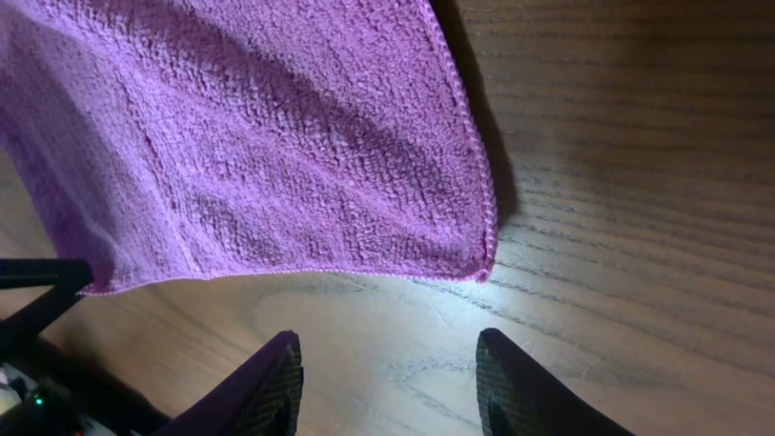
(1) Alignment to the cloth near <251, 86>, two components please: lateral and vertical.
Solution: 4.8 centimeters left / 5.5 centimeters up.
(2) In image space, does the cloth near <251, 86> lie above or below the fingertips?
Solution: Above.
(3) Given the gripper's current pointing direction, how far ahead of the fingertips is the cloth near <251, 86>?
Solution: 7.5 centimeters.
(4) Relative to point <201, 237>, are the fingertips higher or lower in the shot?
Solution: Lower.
